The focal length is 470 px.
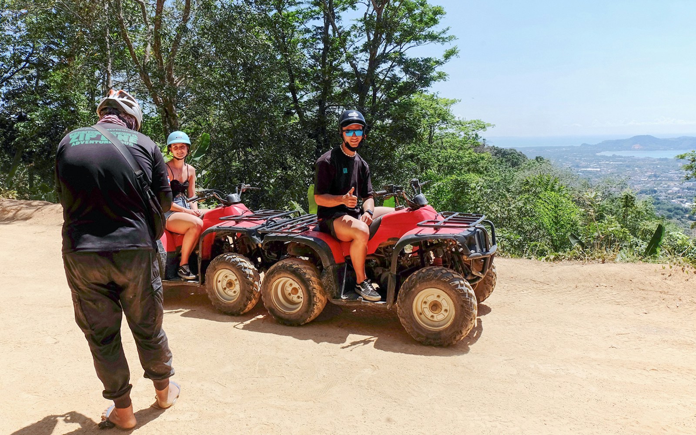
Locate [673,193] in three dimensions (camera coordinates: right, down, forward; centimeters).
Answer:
(3515, -256, 5081)

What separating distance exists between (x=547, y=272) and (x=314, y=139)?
11.8m

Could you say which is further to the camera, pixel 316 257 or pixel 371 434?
pixel 316 257

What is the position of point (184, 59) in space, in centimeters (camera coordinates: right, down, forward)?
(-545, -526, 1567)

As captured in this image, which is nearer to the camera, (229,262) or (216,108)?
(229,262)

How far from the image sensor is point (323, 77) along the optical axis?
1828 cm

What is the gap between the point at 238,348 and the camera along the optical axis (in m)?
4.63

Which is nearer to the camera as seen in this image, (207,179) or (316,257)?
(316,257)

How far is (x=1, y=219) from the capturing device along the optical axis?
42.3 feet

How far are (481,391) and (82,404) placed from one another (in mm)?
3082

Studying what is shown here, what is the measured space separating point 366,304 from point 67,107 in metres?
15.3

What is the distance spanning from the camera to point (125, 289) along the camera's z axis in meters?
3.06

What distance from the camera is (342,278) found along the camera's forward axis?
5.07 m

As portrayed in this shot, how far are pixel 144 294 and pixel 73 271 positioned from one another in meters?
0.44

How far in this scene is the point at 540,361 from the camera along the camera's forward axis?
428 cm

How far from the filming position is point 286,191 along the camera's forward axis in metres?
15.7

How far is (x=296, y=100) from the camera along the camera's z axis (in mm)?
18094

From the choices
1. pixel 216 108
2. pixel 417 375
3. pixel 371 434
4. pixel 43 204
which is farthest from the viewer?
pixel 216 108

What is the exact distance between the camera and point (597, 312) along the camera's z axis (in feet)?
18.4

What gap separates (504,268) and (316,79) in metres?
13.1

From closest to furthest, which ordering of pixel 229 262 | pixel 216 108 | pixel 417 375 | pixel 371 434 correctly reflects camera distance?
pixel 371 434, pixel 417 375, pixel 229 262, pixel 216 108

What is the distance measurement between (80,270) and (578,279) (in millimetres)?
6082

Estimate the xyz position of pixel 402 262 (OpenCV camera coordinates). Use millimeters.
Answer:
(586, 483, 5043)
